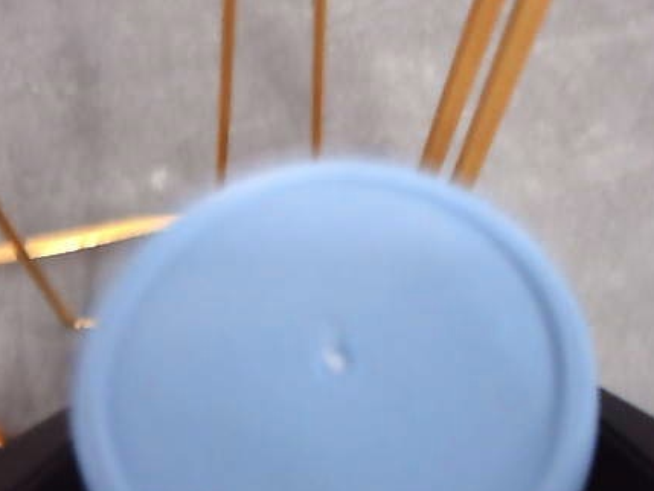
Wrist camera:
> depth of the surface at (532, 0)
18.2 centimetres
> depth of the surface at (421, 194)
9.4 centimetres
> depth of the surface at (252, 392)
8.1 centimetres
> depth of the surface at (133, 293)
8.8 centimetres
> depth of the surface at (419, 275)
8.9 centimetres
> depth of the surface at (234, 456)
7.7 centimetres
